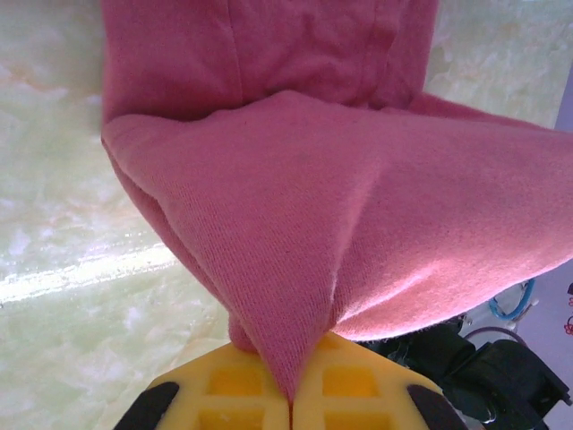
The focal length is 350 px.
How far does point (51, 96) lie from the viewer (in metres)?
0.182

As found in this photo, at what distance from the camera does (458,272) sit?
125mm

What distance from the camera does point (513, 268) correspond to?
0.138m

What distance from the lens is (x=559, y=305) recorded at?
23.11 inches

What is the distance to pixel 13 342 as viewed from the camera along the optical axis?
0.685 ft

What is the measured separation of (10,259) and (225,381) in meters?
0.189

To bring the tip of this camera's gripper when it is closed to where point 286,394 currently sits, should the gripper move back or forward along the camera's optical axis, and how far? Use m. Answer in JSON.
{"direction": "back", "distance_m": 0.032}

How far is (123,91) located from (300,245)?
0.153 metres

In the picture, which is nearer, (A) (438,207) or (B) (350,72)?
(A) (438,207)

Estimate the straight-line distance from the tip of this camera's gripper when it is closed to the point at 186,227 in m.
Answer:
0.039

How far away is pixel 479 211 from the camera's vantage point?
0.126 m

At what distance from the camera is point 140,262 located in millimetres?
235

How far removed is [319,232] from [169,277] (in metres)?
0.184

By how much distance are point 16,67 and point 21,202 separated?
69 mm

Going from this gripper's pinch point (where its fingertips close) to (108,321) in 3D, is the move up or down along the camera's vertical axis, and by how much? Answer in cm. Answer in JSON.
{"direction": "down", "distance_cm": 4.2}

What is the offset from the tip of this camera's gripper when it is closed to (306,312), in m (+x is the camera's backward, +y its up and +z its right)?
(0.019, 0.009, 0.003)

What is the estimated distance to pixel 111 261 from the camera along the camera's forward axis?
8.84 inches

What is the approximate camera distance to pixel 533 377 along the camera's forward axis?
346 mm

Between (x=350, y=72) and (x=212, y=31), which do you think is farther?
(x=350, y=72)

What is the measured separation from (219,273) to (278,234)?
1.9cm

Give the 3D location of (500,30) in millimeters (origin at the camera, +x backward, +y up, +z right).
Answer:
(-362, 191, 223)

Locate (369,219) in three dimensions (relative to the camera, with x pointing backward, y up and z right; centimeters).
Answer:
(-10.9, -0.1, 2.6)

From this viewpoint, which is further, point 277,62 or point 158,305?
point 158,305

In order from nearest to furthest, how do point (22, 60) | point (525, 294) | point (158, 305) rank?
point (22, 60), point (158, 305), point (525, 294)

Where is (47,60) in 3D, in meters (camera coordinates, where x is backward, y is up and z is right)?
(-0.176, 0.078, -0.121)

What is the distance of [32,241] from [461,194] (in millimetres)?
221

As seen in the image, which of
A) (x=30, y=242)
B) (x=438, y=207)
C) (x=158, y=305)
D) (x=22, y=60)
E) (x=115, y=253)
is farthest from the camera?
(x=158, y=305)
